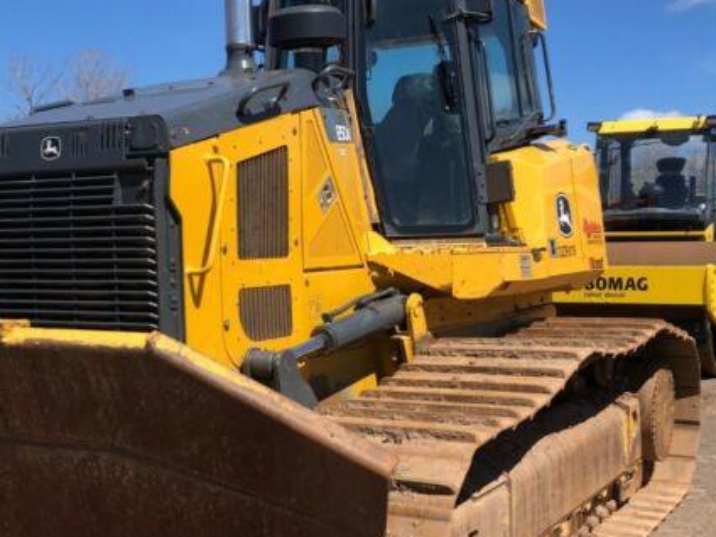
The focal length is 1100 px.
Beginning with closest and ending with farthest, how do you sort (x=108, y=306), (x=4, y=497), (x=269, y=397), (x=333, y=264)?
1. (x=269, y=397)
2. (x=4, y=497)
3. (x=108, y=306)
4. (x=333, y=264)

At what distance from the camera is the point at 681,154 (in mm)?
12995

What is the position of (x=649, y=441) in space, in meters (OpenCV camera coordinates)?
(1.78, 1.06, 6.77)

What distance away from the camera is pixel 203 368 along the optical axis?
7.51 ft

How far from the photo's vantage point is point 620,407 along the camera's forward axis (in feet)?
20.2

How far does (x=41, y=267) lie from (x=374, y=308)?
4.79 feet

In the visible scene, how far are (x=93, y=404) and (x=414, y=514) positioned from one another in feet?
4.36

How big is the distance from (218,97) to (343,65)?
3.06ft

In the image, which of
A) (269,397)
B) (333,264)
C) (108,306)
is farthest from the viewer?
(333,264)

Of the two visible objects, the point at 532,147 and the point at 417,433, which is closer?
the point at 417,433

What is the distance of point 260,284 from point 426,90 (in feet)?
4.81

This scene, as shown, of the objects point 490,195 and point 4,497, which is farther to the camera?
point 490,195

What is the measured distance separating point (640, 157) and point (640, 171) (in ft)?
0.51

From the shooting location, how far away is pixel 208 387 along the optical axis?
7.54 feet

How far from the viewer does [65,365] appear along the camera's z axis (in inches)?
94.4

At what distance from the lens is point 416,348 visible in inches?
195

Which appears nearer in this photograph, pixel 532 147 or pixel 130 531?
pixel 130 531

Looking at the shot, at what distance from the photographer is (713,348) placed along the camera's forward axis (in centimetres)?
1231

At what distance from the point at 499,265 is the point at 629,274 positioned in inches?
251

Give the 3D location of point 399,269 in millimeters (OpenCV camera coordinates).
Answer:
(180, 6, 4852)

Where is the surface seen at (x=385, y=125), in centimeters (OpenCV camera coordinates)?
(12, -64, 506)

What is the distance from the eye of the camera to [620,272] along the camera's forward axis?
442 inches

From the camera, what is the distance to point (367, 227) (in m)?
4.85
